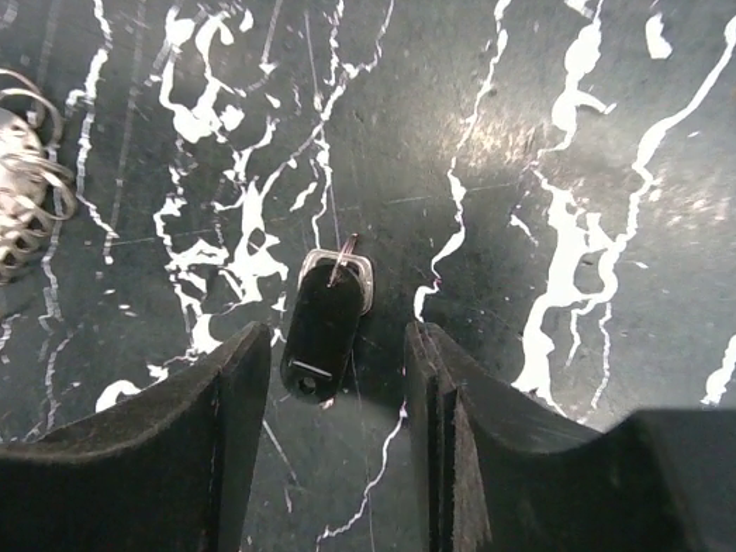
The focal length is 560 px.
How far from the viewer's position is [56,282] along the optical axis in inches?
8.07

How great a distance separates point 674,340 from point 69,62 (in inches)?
8.58

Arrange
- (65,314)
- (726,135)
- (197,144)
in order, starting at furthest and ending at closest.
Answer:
(65,314)
(197,144)
(726,135)

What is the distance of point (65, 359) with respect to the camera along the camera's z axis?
209 mm

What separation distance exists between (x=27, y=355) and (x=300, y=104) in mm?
144

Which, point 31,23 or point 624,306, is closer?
point 624,306

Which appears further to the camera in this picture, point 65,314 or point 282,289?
point 65,314

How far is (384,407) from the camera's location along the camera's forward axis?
0.604 feet

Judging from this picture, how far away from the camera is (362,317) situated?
0.181 m

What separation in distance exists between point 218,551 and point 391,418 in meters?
0.093

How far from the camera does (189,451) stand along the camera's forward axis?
8.0cm

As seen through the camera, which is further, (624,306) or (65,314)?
(65,314)

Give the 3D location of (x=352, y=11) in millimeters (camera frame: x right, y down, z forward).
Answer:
(-5, -81, 168)

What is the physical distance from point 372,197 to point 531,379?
7.5 cm

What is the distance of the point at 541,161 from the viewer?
0.533ft

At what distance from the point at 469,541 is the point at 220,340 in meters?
0.133

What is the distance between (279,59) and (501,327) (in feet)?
0.360

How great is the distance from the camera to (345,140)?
0.174 m

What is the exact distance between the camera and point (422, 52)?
6.51 inches

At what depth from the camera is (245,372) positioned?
0.120m

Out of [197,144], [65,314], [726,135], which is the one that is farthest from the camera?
[65,314]

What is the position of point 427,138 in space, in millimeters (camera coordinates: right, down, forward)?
(18, -42, 169)

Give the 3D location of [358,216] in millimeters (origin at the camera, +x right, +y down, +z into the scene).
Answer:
(-3, -19, 177)
